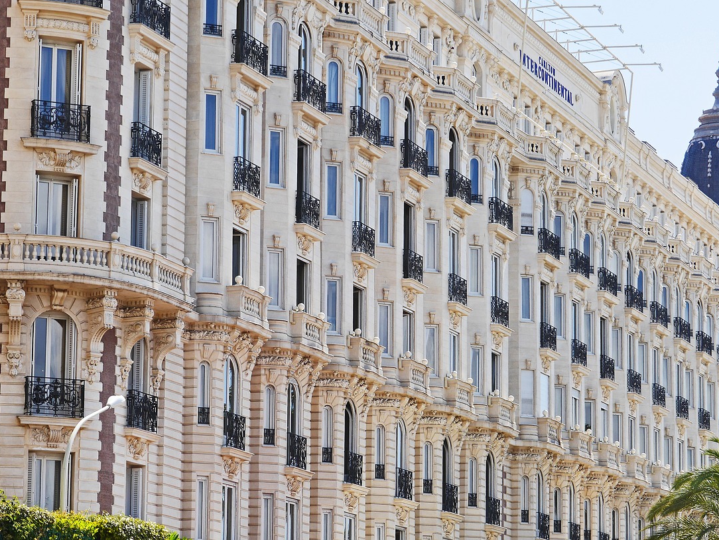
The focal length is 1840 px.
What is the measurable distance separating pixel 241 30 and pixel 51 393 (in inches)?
606

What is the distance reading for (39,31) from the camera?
5093 centimetres

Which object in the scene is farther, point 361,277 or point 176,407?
point 361,277

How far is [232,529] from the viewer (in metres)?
56.7

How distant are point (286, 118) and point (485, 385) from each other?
2065 cm

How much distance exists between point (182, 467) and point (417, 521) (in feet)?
61.3

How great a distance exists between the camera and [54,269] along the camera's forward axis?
48.9 metres

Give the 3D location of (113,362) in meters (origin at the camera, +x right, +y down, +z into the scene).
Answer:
(-6.76, 2.55, 50.75)

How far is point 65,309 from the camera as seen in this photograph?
4964 cm

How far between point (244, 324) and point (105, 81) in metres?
8.89

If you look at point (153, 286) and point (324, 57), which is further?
point (324, 57)

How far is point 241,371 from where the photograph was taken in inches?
2249

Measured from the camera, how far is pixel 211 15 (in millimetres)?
58128

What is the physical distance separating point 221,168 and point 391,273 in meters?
13.5

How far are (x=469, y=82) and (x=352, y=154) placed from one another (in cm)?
1305

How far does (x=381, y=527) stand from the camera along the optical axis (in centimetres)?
6693

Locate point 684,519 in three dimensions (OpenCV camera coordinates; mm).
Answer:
(12907, 9895, 72901)

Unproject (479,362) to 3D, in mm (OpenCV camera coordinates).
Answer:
(5071, 3905, 77941)

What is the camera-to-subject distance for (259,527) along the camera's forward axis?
58014 millimetres

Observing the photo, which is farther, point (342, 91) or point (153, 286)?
point (342, 91)

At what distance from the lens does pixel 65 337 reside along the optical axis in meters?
49.9
